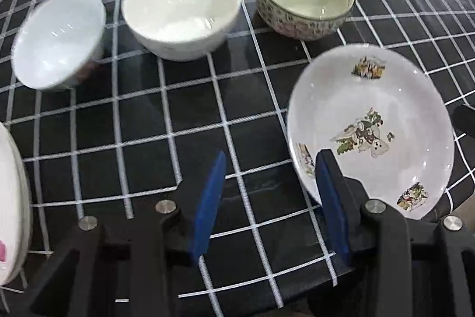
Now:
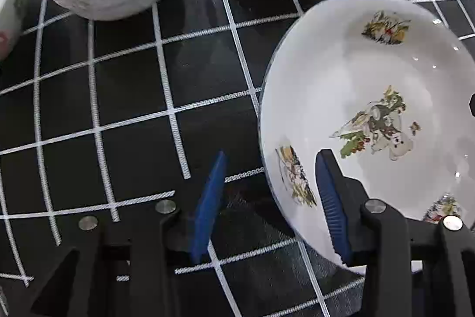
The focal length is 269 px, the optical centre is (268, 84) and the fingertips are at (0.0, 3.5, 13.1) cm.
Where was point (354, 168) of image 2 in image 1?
[346, 162]
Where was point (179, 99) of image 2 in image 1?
[230, 115]
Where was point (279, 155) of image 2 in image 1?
[298, 148]
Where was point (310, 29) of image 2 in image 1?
[316, 70]
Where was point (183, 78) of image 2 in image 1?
[231, 102]
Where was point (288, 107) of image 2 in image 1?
[303, 120]
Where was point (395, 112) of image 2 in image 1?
[375, 125]
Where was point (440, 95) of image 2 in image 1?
[410, 114]
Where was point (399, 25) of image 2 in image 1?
[378, 65]
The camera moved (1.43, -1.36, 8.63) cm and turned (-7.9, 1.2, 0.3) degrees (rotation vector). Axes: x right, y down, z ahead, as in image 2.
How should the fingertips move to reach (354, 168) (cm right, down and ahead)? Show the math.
Same point in image 1: (346, 162)
Lens distortion: small
Without the rotation = (346, 162) rotated by (7.9, -1.2, -0.3) degrees = (338, 122)
Disparity in y = 122 - 168 = -46 px
Pixels from centre = 122 - 84 = 38 px
Depth = (focal length * move down - pixels from centre * move ahead) / disparity = (269 * (-1.36) - 38 * 8.63) / (-46) = (-365.84 - 327.94) / (-46) = -693.78 / (-46) = 15.1 cm
Right of the camera ~ 5.2 cm
Down from the camera ~ 5.1 cm
From the fingertips = (right, down, depth) - fingertips = (5.2, 5.1, 15.1) - (0.0, 3.5, 13.1) = (5.2, 1.6, 2.0) cm
Between the fingers? no
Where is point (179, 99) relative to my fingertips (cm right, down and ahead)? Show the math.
Same point in image 1: (230, 115)
Lens distortion: small
Without the rotation = (230, 115) rotated by (7.9, -1.2, -0.3) degrees = (225, 78)
Disparity in x = 225 - 179 = 46 px
Pixels from centre = 225 - 268 = -43 px
Depth = (focal length * move right - pixels from centre * move ahead) / disparity = (269 * 1.43 - (-43) * 8.63) / 46 = (384.67 - (-371.09)) / 46 = 755.76 / 46 = 16.4 cm
Right of the camera ~ -5.6 cm
Down from the camera ~ 0.9 cm
From the fingertips = (right, down, depth) - fingertips = (-5.6, 0.9, 16.4) - (0.0, 3.5, 13.1) = (-5.6, -2.6, 3.3) cm
Between the fingers? no
